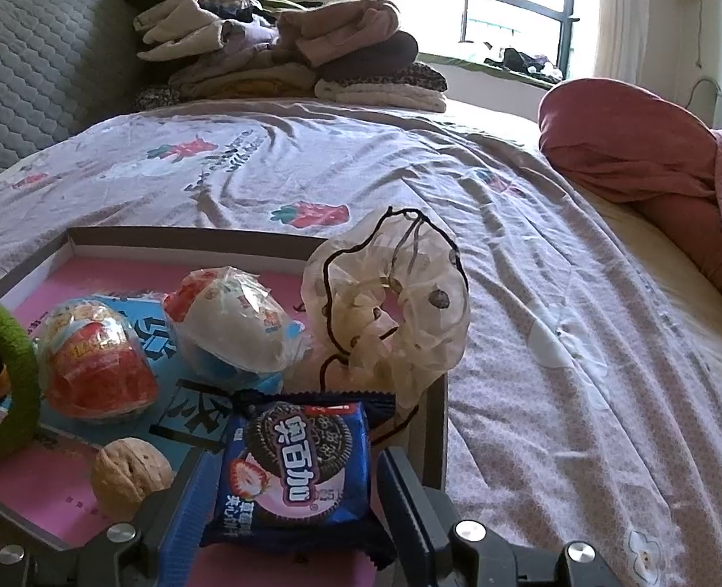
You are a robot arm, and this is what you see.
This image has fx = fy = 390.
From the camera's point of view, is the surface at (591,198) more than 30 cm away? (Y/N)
Y
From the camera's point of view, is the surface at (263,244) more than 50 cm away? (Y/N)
N
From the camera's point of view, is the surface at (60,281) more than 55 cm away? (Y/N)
N
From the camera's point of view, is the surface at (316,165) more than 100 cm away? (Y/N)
N
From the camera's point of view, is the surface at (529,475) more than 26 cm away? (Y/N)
N
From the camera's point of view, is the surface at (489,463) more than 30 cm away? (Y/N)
N
